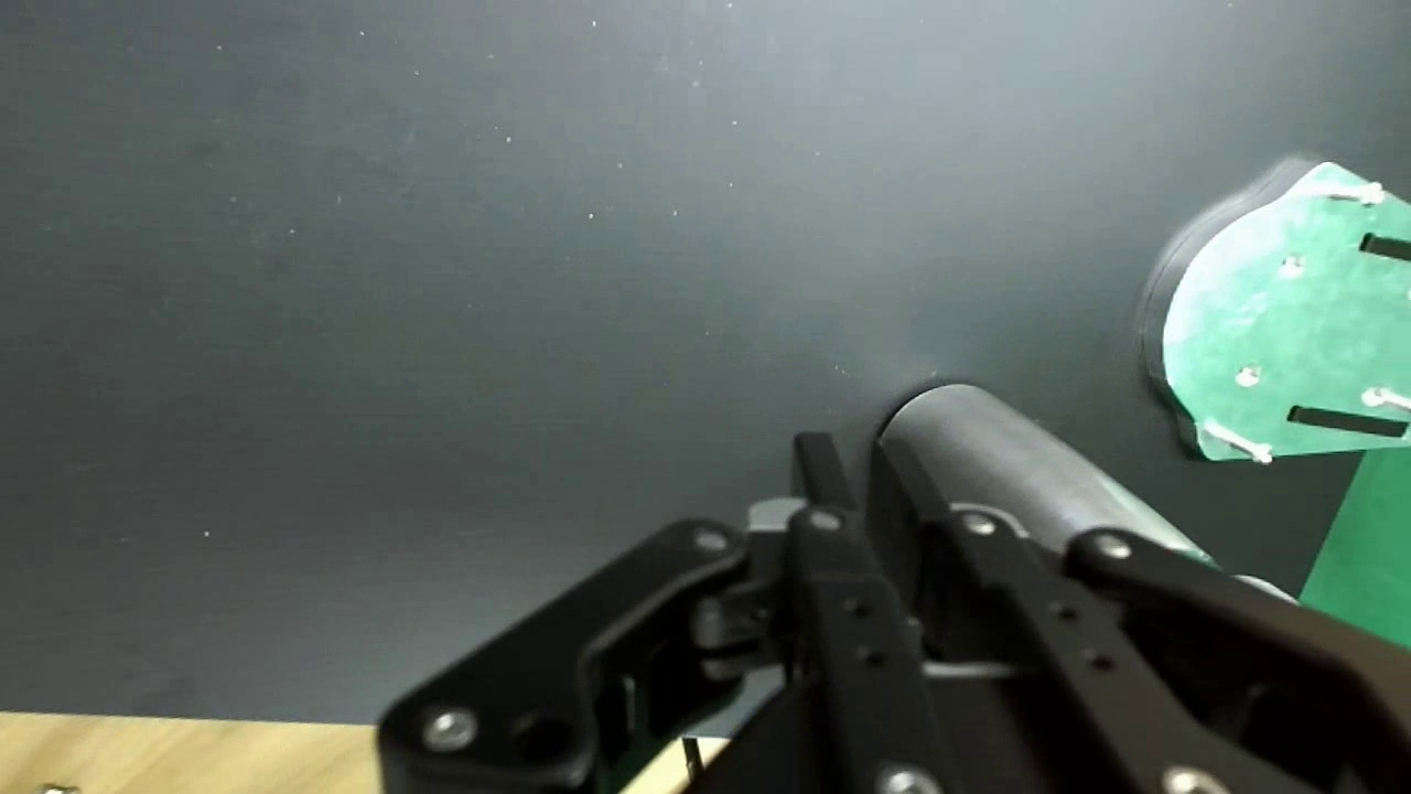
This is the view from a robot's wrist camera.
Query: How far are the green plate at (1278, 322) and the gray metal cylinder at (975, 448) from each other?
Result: 0.244 meters.
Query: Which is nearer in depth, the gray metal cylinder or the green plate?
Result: The gray metal cylinder.
